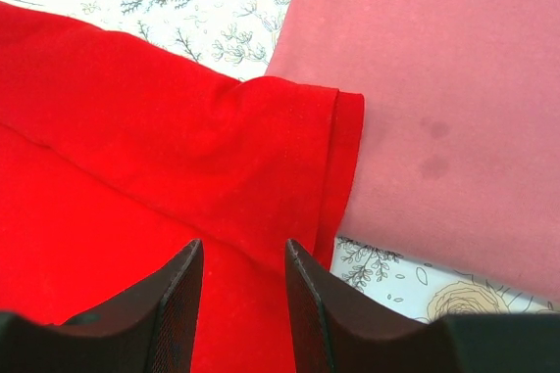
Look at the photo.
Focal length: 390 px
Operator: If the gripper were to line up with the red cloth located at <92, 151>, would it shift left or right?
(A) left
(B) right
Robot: A
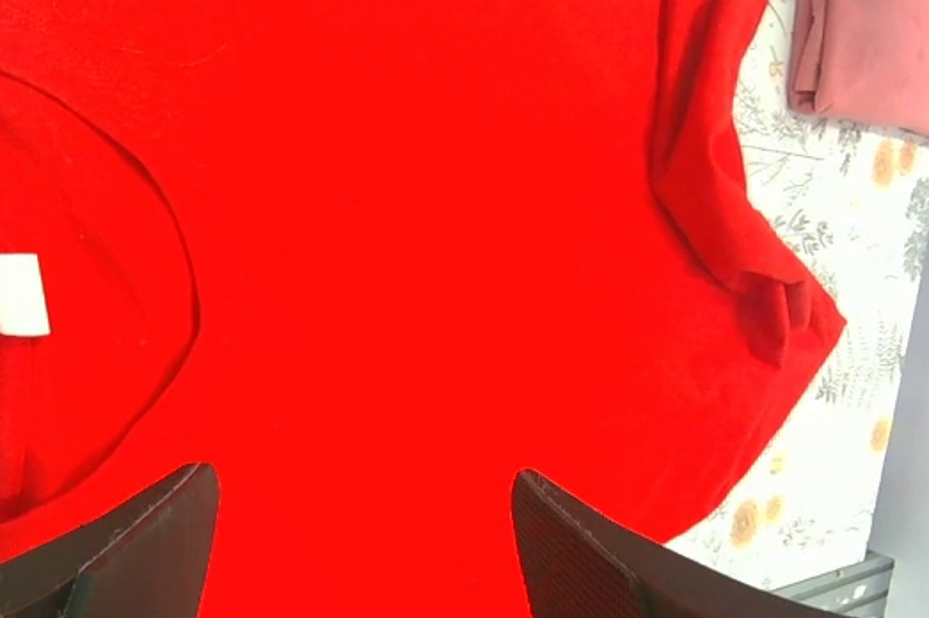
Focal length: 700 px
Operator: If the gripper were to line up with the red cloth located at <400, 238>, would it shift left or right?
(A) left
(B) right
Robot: B
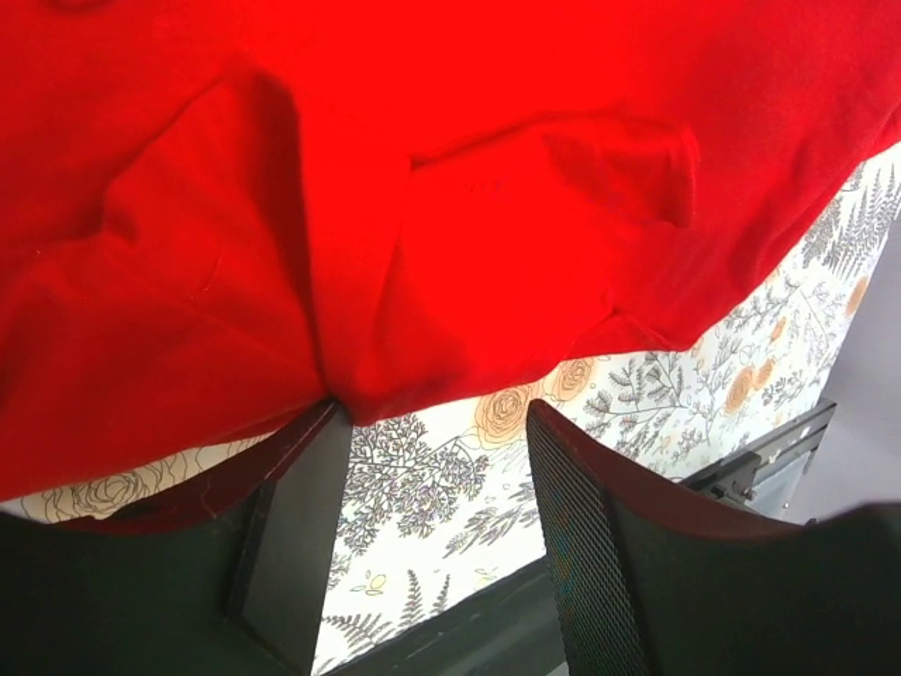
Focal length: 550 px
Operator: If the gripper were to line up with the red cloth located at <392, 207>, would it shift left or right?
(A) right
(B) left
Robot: B
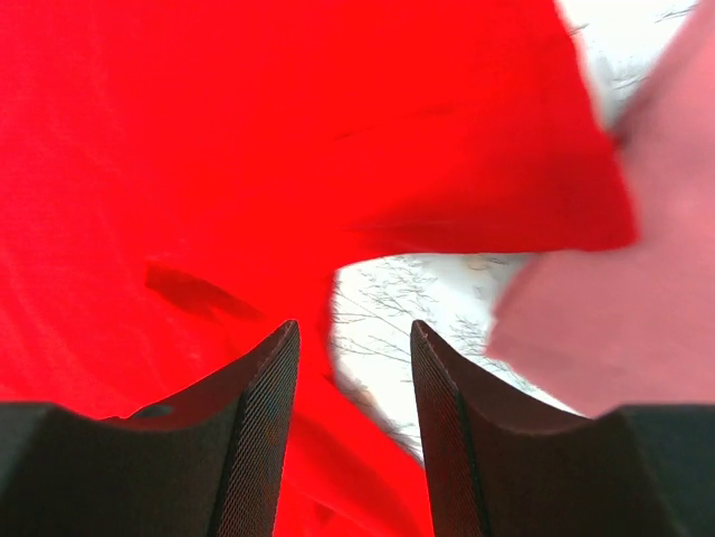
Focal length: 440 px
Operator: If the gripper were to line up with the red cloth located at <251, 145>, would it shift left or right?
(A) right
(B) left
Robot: B
